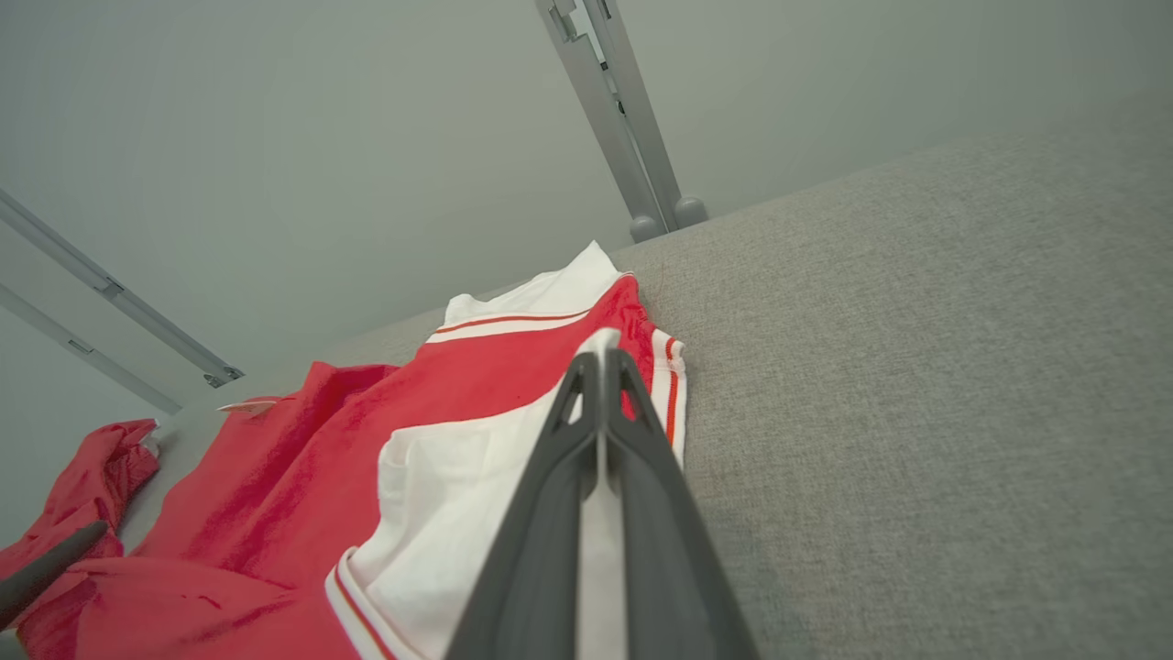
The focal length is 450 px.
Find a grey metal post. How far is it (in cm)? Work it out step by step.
Location: (615, 120)
Endpoints: (589, 123), (648, 98)
Apparent span = sqrt((648 - 589)**2 + (123 - 98)**2) = 64 px
Physical span ~ 7.6 cm
Distance from the camera = focal length * physical span / apparent span = 450 * 7.6 / 64 = 53.4 cm
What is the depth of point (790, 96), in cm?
51.1
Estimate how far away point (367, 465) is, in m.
0.24
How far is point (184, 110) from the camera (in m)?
0.60
